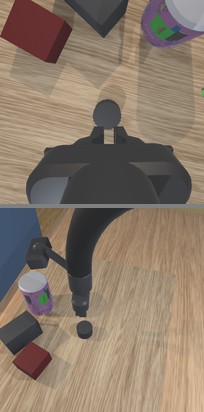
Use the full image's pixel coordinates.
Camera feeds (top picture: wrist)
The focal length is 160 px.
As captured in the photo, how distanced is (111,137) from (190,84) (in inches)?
6.18

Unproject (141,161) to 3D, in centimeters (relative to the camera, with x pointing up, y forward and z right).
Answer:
(-3.2, 8.5, 2.1)

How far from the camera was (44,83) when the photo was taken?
25.9 cm

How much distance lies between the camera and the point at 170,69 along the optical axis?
0.799 ft

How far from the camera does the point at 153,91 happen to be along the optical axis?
0.825 feet

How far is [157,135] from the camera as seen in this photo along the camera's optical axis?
0.264 metres

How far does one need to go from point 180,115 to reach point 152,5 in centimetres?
17.2

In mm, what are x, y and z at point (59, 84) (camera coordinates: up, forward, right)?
(29, 258, -67)

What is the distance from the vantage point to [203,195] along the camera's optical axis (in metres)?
0.281

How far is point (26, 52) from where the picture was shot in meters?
0.252

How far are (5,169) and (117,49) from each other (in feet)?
0.934

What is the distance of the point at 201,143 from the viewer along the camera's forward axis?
26.3 cm

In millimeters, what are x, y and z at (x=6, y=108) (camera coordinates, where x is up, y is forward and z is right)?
(-11, 270, -157)

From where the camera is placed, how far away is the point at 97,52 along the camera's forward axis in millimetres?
245

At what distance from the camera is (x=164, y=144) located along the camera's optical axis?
0.875 feet
